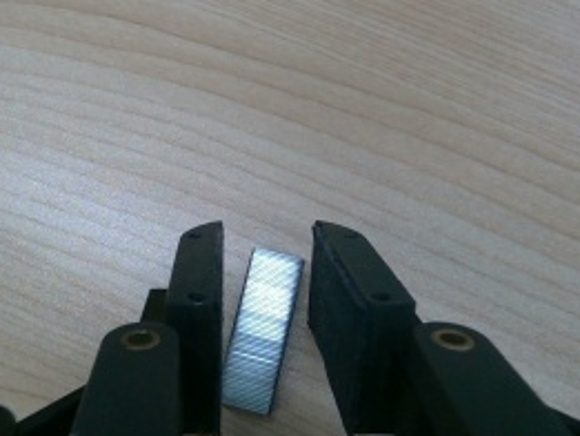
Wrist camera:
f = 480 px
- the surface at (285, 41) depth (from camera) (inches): 5.6
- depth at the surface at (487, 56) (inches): 5.7
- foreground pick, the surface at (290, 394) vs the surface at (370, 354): surface at (370, 354)
